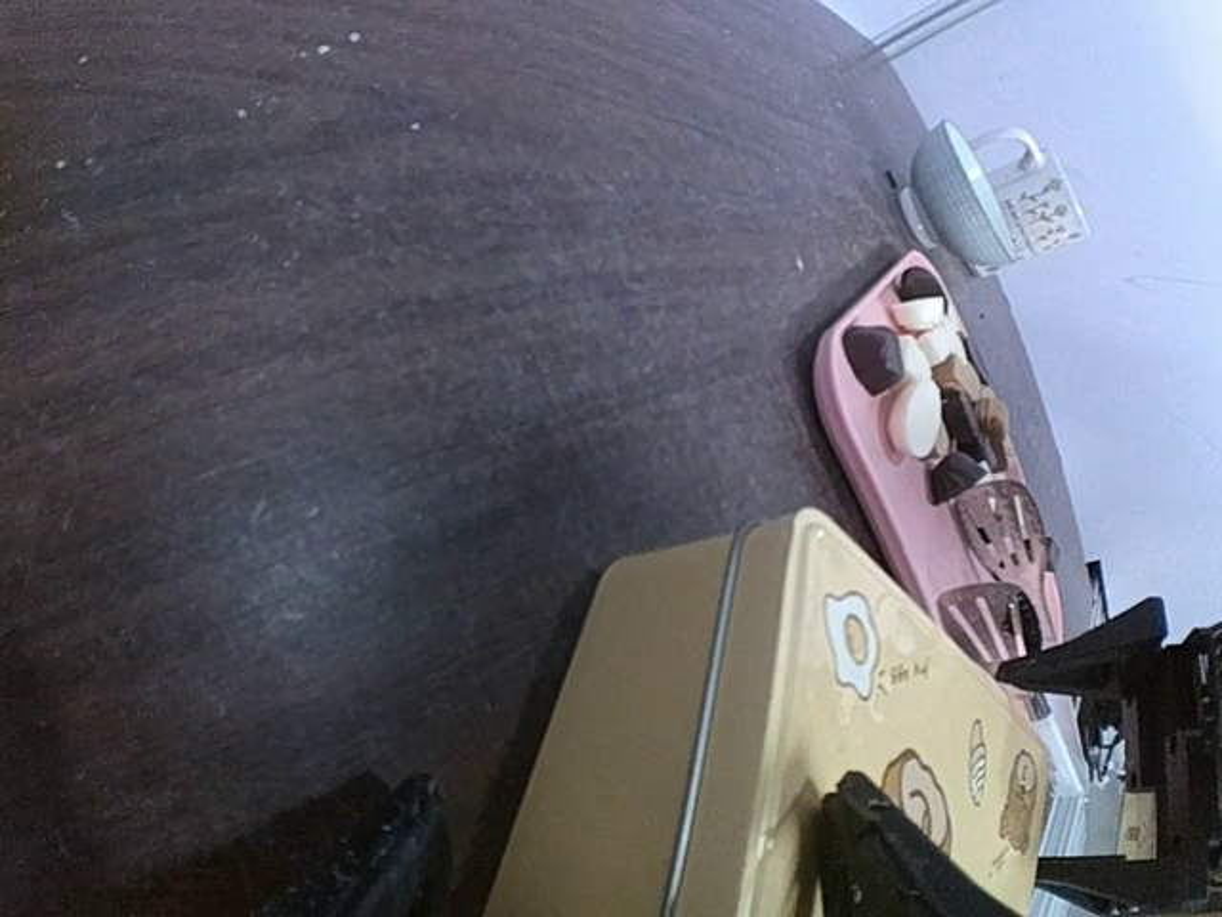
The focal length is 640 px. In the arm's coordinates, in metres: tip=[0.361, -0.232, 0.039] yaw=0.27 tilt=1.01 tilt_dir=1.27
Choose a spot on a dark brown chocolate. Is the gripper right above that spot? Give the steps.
Dark brown chocolate: at (871, 348)
Going straight down, the gripper lands at: (634, 811)
Gap right in the picture: about 0.146 m
Gap up in the picture: about 0.156 m
Picture right, in the arm's axes = (cos(yaw), sin(yaw)) = (cos(0.27), sin(0.27)) = (0.964, 0.267)
Picture up, in the arm's axes = (-sin(yaw), cos(yaw)) = (-0.267, 0.964)
Move = gap right * picture right + gap up * picture up = 0.146 * (0.964, 0.267) + 0.156 * (-0.267, 0.964) = (0.099, 0.189) m
Target = tip + move = (0.361, -0.232) + (0.099, 0.189) = (0.460, -0.043) m
Length of the move = sqrt(0.099^2 + 0.189^2) = 0.213 m
Lined up (within 0.02 m)? 0.213 >= 0.02, so no
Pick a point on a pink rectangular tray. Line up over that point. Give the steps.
Pink rectangular tray: at (936, 554)
Going straight down, the gripper lands at: (634, 811)
Gap right in the picture: about 0.215 m
Gap up in the picture: about 0.082 m
Picture right, in the arm's axes = (cos(yaw), sin(yaw)) = (cos(0.27), sin(0.27)) = (0.964, 0.267)
Picture up, in the arm's axes = (-sin(yaw), cos(yaw)) = (-0.267, 0.964)
Move = gap right * picture right + gap up * picture up = 0.215 * (0.964, 0.267) + 0.082 * (-0.267, 0.964) = (0.185, 0.136) m
Target = tip + move = (0.361, -0.232) + (0.185, 0.136) = (0.546, -0.096) m
Length of the move = sqrt(0.185^2 + 0.136^2) = 0.230 m
Lined up already (within 0.02 m)? 0.230 >= 0.02, so no
